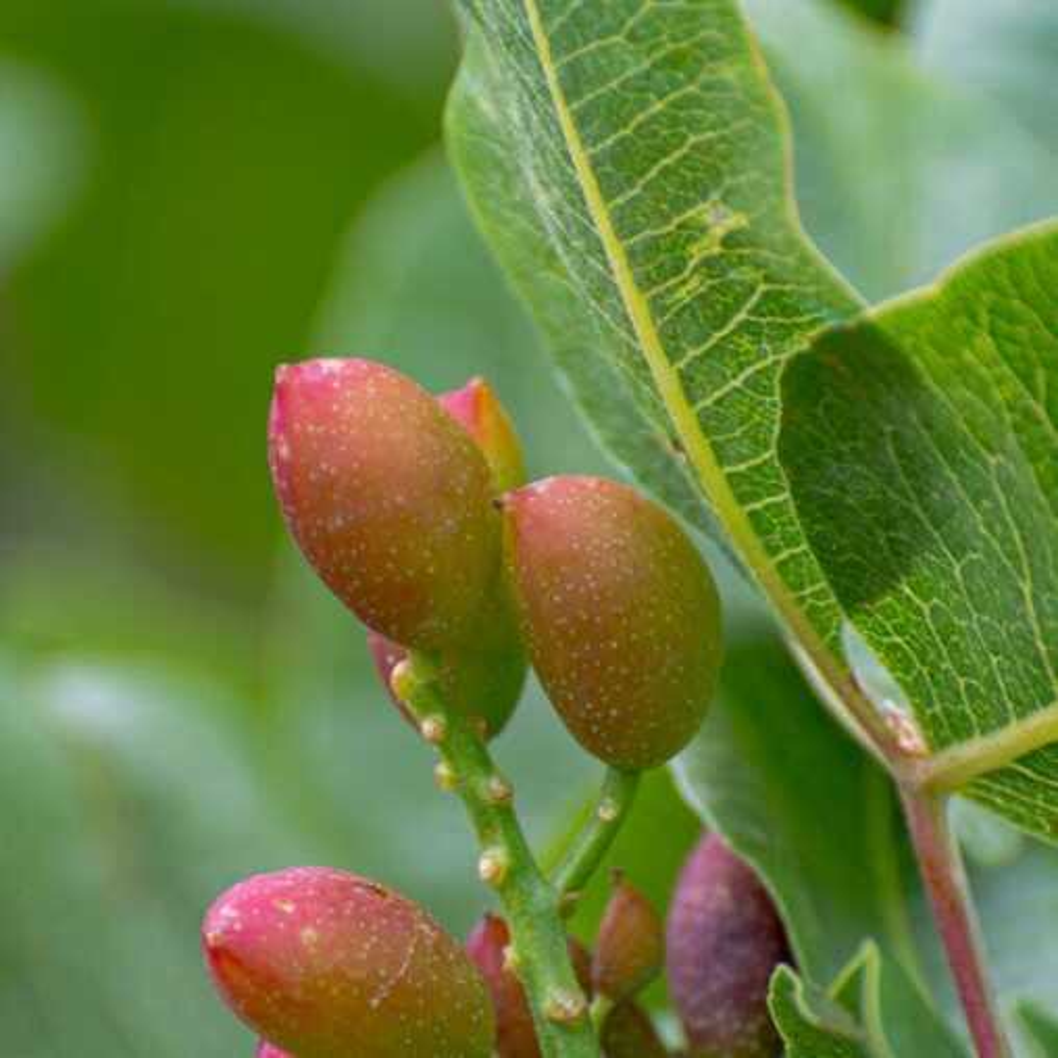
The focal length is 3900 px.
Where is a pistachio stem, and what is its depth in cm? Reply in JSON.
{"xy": [596, 836], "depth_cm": 26.4}
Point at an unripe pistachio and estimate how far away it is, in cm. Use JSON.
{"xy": [613, 615], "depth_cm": 25.8}
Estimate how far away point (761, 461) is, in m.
0.264
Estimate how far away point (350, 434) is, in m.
0.253
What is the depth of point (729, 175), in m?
0.261
